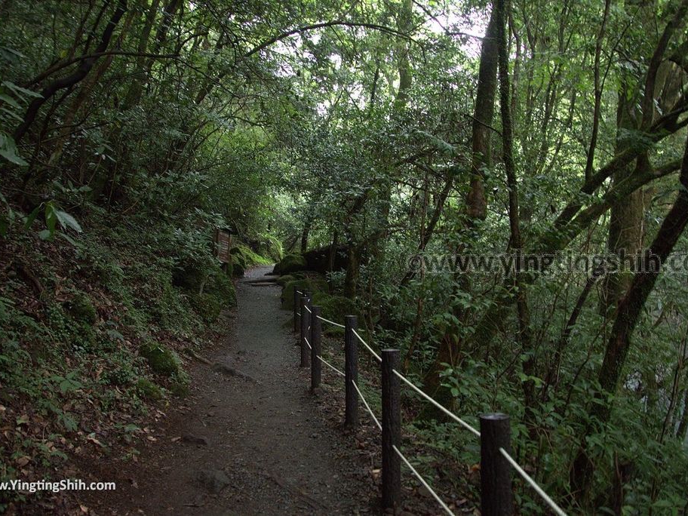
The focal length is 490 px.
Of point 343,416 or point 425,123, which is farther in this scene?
point 425,123

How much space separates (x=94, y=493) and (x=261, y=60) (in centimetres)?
623

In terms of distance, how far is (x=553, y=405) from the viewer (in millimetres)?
3931

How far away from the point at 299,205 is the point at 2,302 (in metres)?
9.49

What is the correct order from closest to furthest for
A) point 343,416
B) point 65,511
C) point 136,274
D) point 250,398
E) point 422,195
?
point 65,511, point 343,416, point 250,398, point 136,274, point 422,195

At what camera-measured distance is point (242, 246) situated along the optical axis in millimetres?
24633

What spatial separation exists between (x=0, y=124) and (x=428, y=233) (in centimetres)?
726

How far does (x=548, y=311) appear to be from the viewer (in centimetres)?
546

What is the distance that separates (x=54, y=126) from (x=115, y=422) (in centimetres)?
434

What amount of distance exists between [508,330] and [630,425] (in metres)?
1.70

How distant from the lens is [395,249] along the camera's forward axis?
11291mm

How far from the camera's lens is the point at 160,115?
8982 mm

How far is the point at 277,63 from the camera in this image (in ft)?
26.7

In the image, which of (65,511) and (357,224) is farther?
(357,224)

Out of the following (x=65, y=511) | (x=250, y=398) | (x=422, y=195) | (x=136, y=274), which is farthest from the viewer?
(x=422, y=195)

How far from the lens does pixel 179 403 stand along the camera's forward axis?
6304mm

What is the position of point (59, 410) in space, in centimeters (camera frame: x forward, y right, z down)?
(442, -257, 138)

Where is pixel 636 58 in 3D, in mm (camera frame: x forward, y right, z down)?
(6664, 3945, -2693)

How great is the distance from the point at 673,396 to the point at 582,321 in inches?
54.3

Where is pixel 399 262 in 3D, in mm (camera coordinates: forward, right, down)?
(10901, 1227, 93)

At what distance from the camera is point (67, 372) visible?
509 centimetres

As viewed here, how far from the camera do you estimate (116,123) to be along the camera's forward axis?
7.41 metres
